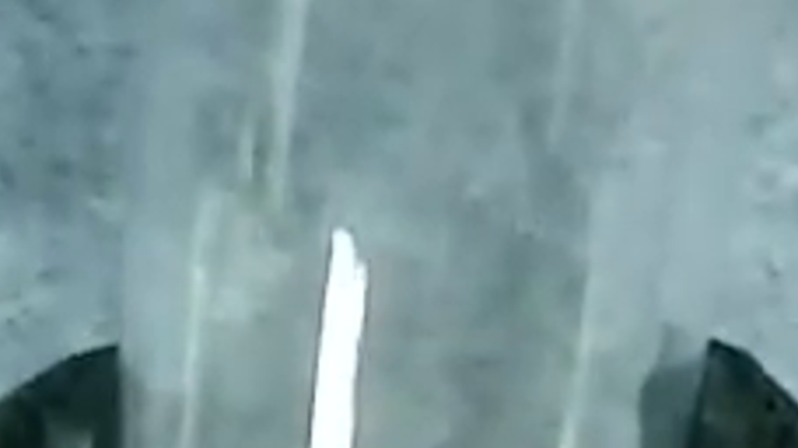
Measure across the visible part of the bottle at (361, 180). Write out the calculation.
True size: about 4.4 cm
Edge pixels: (135, 163), (683, 205)
Size in pixels = sqrt((683 - 135)^2 + (205 - 163)^2) = 550 px
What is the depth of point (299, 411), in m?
0.132
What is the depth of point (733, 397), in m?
0.118
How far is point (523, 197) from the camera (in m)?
0.123
